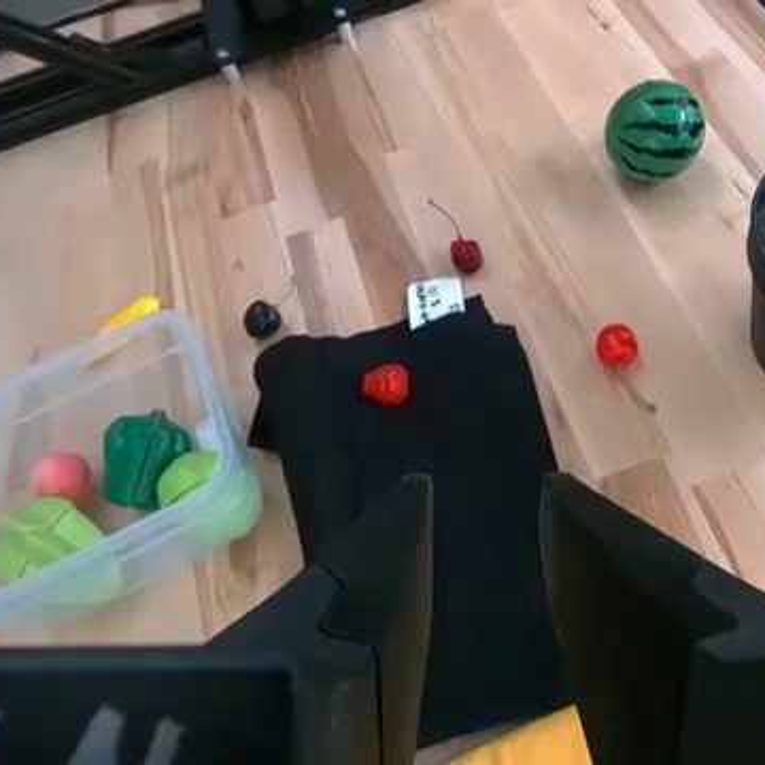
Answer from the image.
If you trim the photo inward from its left edge, which gets cut off first, the red berry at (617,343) or the pepper at (145,438)? Answer: The pepper
The pepper at (145,438) is not as close as the red berry to which side edge of the photo, right or left? Answer: Right
